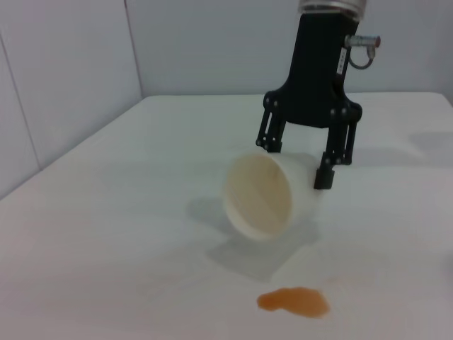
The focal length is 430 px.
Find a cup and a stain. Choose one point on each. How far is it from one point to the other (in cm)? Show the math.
Cup: at (270, 195), depth ≈ 39.5 cm
Stain: at (301, 301), depth ≈ 34.5 cm
Offset across the image ≈ 8.4 cm
Depth offset = 39.5 - 34.5 = 5.0 cm
Distance = √(offset across the image² + depth offset²) = √(8.4² + 5.0²) = 9.8 cm
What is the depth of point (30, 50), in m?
0.593
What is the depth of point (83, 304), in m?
0.359
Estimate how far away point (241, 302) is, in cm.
34.8
